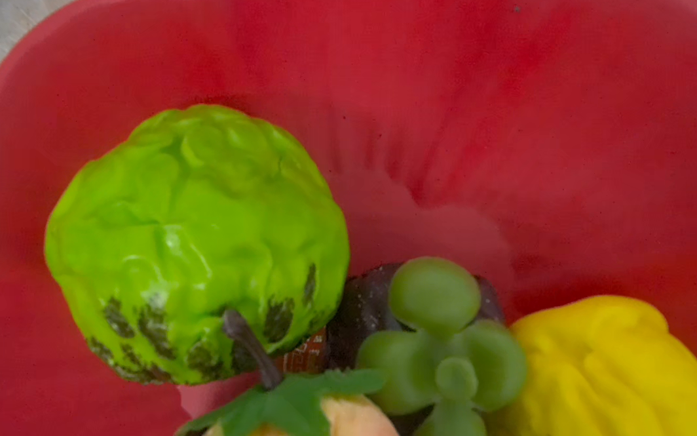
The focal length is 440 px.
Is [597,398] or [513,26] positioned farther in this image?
[513,26]

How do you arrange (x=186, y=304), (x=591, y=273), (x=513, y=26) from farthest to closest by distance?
1. (x=591, y=273)
2. (x=513, y=26)
3. (x=186, y=304)

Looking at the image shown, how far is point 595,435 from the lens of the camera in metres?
0.10

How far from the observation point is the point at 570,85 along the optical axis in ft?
0.45

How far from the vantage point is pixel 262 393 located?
8.4cm

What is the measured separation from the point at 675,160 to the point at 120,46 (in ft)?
0.52

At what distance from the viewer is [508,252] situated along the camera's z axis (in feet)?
0.54

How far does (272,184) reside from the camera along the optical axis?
100 millimetres

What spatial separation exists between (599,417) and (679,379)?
0.073ft

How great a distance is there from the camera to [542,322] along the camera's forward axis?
0.396ft

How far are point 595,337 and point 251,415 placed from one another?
8.8 cm

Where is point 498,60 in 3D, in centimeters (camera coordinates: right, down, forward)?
(4.3, -4.2, 13.6)

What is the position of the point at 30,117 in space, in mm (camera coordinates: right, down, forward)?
(-84, -24, 115)

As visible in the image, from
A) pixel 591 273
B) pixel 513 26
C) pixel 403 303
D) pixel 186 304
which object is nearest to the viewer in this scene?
pixel 186 304

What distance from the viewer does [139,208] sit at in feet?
0.29

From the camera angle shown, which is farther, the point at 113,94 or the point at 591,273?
the point at 591,273

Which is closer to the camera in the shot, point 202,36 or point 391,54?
point 202,36

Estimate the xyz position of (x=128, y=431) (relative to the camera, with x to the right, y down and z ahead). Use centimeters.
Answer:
(-7.7, 7.0, 14.2)

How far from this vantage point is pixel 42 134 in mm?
117

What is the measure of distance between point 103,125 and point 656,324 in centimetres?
16.2

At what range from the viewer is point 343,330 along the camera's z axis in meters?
0.12

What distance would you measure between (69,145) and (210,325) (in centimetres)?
7.3
